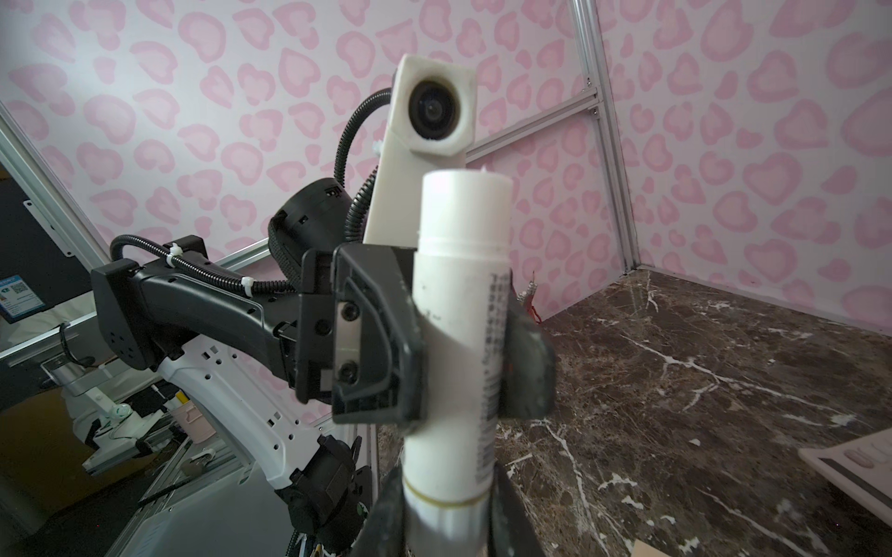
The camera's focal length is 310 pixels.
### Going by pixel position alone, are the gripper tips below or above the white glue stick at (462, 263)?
below

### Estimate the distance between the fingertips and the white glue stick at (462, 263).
2.3 in

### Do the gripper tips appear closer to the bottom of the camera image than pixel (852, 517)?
no

